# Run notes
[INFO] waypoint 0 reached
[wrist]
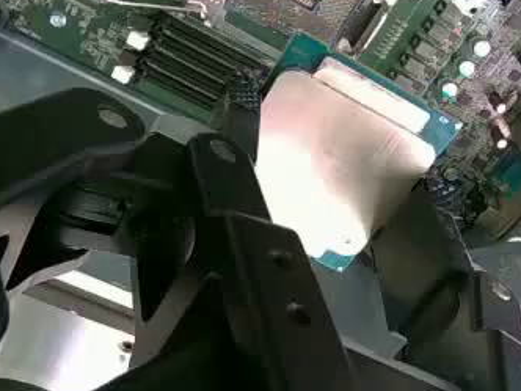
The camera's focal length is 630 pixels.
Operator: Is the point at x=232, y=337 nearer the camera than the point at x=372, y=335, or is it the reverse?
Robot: point at x=232, y=337
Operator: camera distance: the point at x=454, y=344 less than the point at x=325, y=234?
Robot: yes
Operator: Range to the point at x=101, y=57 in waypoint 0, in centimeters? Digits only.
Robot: 32.8
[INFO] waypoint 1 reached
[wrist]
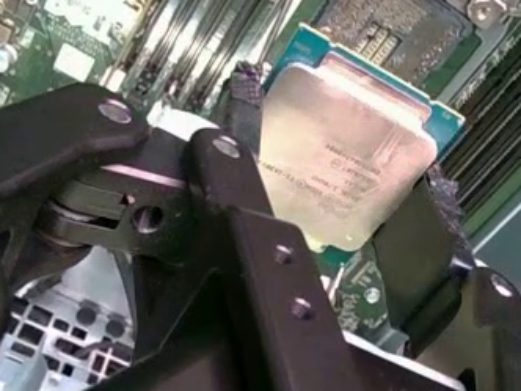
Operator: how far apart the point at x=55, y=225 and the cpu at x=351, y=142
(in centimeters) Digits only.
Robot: 7.1
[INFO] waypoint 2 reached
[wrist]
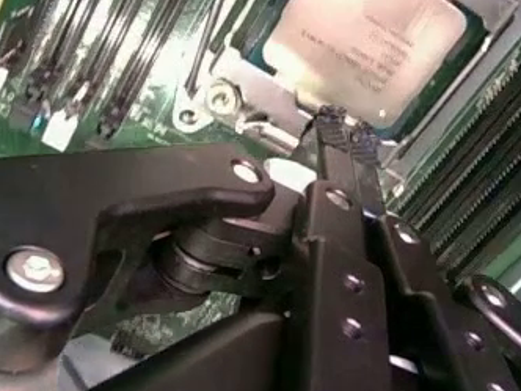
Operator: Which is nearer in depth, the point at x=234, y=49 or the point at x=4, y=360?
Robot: point at x=4, y=360
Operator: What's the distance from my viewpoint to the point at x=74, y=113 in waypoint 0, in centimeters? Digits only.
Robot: 10.0
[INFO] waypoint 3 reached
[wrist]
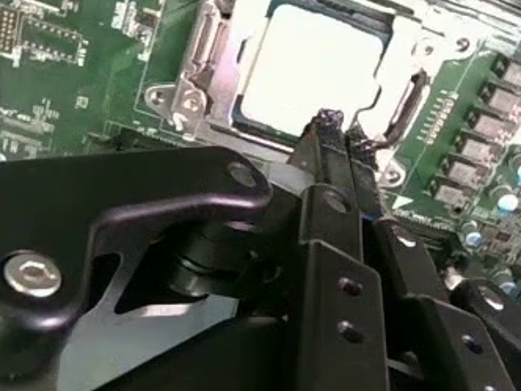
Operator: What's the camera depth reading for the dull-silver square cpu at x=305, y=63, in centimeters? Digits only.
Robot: 21.0
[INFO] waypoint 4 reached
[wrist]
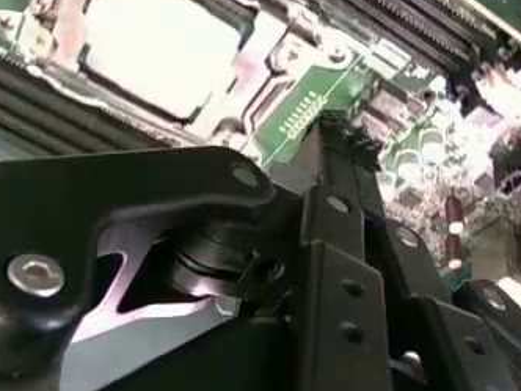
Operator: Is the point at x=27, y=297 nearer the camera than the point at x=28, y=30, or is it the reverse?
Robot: point at x=27, y=297
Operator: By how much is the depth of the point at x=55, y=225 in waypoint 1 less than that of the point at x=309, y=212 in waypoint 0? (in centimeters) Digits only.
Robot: 5.6
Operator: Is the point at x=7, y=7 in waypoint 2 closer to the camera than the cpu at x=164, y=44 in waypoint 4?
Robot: yes
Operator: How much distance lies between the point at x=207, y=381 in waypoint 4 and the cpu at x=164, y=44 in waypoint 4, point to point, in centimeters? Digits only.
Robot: 13.9
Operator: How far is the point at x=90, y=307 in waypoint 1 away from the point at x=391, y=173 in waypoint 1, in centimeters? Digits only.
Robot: 23.6
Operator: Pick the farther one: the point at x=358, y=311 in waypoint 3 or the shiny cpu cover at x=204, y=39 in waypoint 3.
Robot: shiny cpu cover at x=204, y=39 in waypoint 3
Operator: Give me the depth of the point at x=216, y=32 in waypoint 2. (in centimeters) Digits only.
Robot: 16.8
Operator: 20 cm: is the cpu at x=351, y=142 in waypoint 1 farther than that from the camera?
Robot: no
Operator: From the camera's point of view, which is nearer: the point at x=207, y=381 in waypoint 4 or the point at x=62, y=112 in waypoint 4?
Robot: point at x=207, y=381 in waypoint 4
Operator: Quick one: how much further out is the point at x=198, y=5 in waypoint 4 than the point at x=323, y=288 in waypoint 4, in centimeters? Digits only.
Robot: 9.3
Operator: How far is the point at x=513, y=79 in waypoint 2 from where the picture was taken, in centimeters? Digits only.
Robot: 17.4
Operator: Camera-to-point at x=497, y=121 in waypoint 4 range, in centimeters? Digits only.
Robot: 19.3
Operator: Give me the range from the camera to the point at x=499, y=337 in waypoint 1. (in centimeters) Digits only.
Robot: 9.7
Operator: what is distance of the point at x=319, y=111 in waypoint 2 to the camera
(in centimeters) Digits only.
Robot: 16.3
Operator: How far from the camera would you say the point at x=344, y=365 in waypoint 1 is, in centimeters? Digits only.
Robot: 7.3
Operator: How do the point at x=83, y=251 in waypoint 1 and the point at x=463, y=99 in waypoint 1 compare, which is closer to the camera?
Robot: point at x=83, y=251 in waypoint 1
